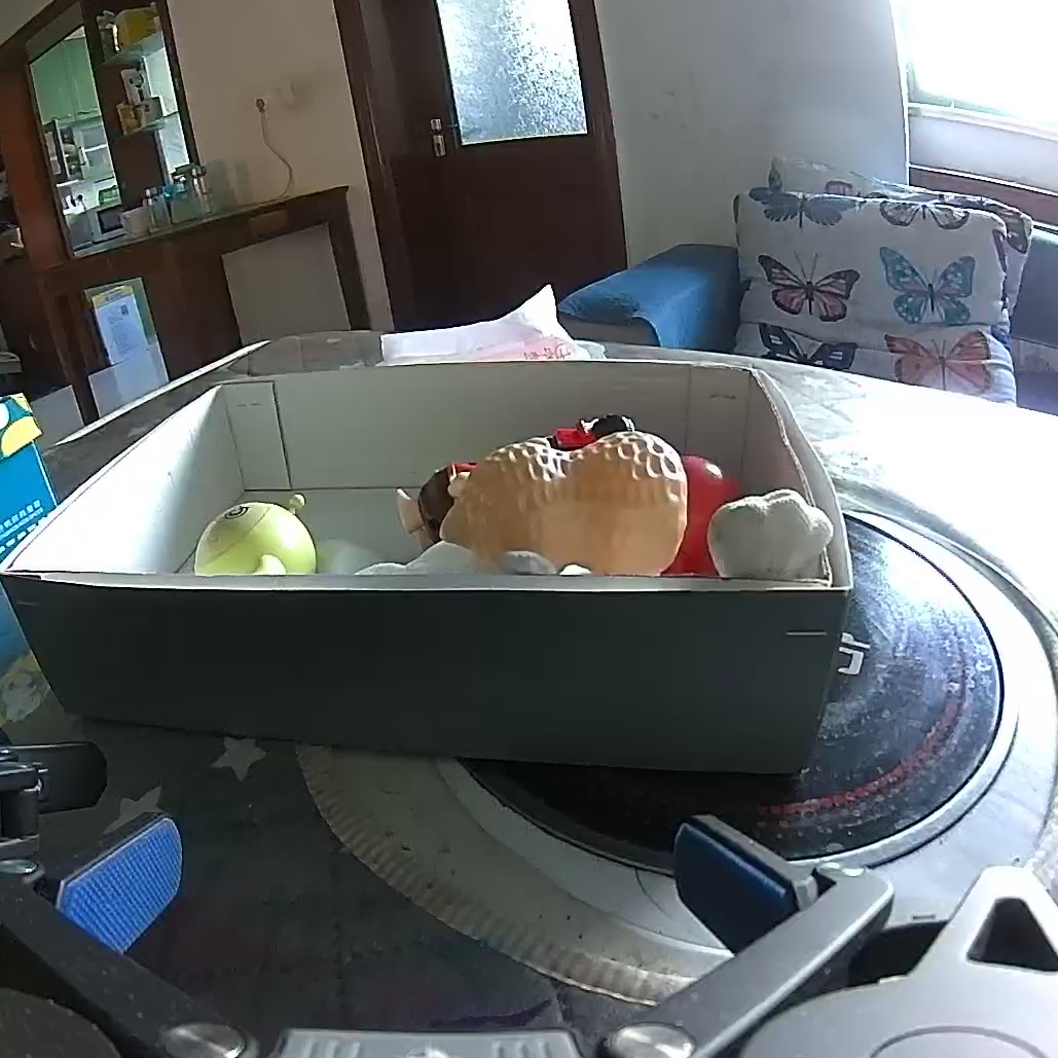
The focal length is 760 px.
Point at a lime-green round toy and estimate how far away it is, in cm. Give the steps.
Location: (253, 539)
Opposite edges: (201, 537), (309, 533)
Apparent size = sqrt((309 - 201)^2 + (537 - 533)^2) = 108 px
Physical size: about 4.3 cm
Distance from the camera = focal length * physical size / apparent size = 760 * 4.3 / 108 = 30.3 cm
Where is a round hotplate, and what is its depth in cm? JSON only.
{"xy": [916, 701], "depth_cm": 23.6}
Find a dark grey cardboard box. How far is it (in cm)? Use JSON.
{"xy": [647, 672], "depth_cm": 20.3}
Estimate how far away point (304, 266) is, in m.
2.499
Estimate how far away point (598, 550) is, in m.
0.209
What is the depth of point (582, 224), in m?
2.074
